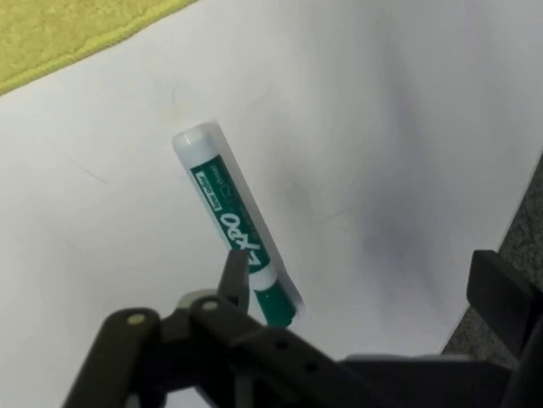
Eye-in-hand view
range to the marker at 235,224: 21.4 cm
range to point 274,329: 9.7 cm
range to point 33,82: 20.5 cm
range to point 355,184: 23.5 cm
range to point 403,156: 23.3 cm
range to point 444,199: 24.2 cm
